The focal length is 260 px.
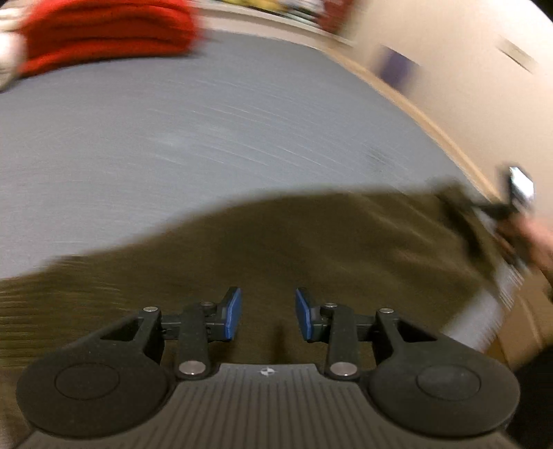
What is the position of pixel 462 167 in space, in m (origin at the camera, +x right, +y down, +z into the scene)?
(0.708, -0.244, 0.734)

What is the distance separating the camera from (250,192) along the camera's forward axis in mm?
312

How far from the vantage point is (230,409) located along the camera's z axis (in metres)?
0.047

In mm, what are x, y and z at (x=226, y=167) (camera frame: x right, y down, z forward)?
(-59, -86, 326)

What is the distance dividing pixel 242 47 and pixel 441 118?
104.1 cm

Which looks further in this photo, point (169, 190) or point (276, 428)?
point (169, 190)

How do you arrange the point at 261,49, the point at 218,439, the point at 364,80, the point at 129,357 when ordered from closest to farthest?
the point at 218,439 < the point at 129,357 < the point at 261,49 < the point at 364,80

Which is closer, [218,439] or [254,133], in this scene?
[218,439]

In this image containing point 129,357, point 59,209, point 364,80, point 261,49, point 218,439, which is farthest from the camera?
point 364,80

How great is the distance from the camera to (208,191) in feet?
0.958

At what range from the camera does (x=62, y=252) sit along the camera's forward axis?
18.2cm

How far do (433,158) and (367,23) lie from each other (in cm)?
104.3

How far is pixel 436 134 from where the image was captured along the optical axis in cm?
79.8

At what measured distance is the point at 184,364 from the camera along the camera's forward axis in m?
0.061

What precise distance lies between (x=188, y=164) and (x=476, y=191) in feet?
2.980

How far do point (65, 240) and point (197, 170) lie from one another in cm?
18.0

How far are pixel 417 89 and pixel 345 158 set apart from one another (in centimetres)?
112.3

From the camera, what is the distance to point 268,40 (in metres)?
0.967

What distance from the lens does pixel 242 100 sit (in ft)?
1.532

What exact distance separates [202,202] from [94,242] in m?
0.127

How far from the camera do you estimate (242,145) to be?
36.8cm

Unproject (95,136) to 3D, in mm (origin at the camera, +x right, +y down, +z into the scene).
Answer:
(-248, -136, 283)

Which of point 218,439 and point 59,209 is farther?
point 59,209
